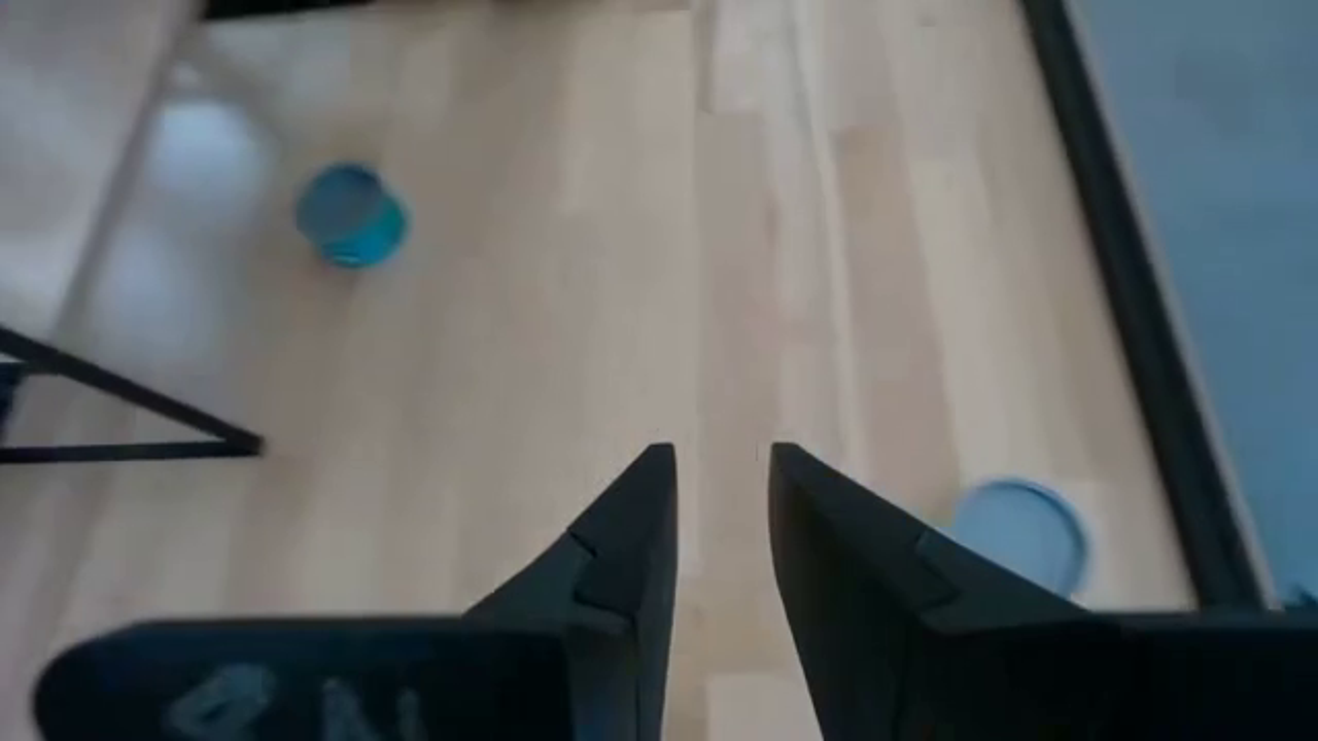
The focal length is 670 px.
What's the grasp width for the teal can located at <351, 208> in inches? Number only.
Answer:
3.0
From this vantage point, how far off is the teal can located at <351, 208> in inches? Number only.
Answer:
17.7
